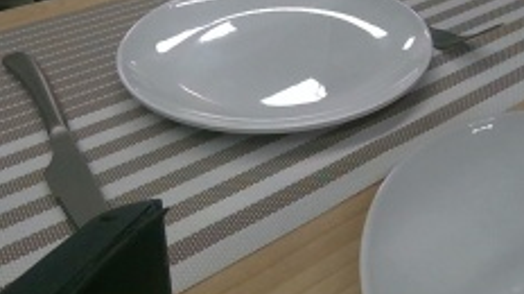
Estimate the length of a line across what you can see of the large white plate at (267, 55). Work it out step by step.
Actual span: about 19.3 cm
Edge pixels: (118, 55), (430, 55)
Span in the image = 430 - 118 = 312 px
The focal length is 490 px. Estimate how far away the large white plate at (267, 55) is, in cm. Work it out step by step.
Distance = focal length * actual span / span in the image = 490 * 19.3 / 312 = 30.3 cm
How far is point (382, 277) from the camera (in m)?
0.18
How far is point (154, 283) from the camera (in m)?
0.08
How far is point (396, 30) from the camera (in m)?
0.34
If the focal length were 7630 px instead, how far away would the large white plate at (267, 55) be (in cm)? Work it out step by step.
Distance = focal length * actual span / span in the image = 7630 * 19.3 / 312 = 472.0 cm
